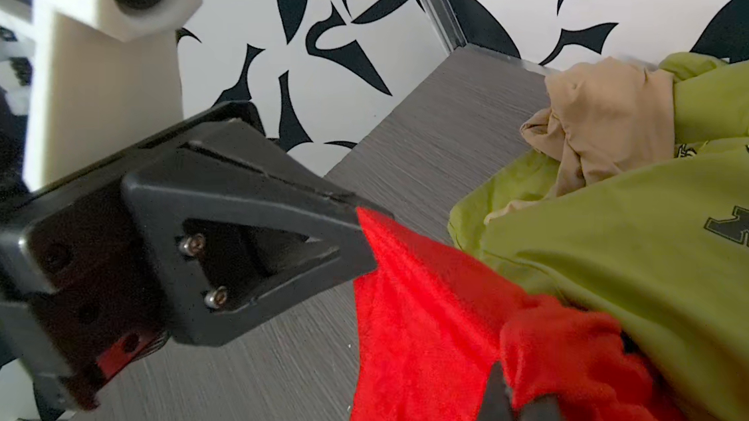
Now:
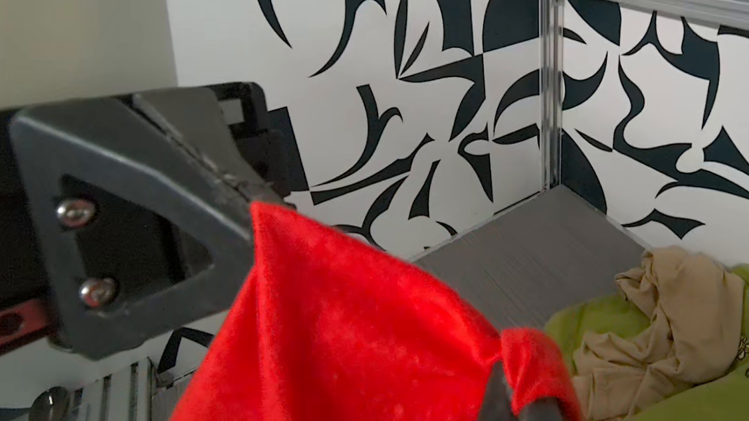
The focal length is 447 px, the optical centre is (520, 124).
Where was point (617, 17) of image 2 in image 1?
out of view
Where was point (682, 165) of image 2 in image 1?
out of view
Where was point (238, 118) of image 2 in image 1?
moved
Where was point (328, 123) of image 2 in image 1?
hidden
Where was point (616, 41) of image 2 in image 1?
out of view
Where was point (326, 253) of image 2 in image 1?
moved
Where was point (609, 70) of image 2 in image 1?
out of view
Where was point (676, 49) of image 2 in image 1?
out of view
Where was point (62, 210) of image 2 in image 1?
moved
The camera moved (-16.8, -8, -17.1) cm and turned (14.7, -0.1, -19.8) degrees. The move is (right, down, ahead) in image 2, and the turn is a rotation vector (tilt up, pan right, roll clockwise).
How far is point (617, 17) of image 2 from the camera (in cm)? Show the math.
In image 1: out of view, so can't triangulate
Estimated depth ≈ 74.0 cm
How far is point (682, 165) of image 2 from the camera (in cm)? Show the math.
In image 1: out of view, so can't triangulate
Estimated depth ≈ 71.8 cm
